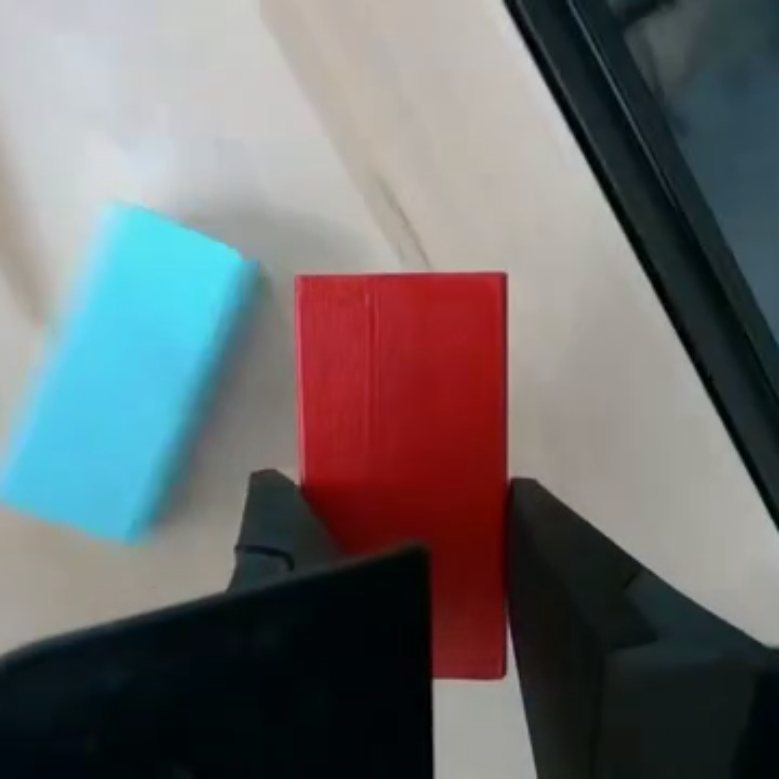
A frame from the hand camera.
Scanning the photo from its right edge to its left, does the centre come after or before the teal block at (126, 377)?
Before.
If the wrist camera rolled 180 degrees about its lens axis, on which side of the teal block at (126, 377) would the red block at (401, 334) appear, right or left?
Left.
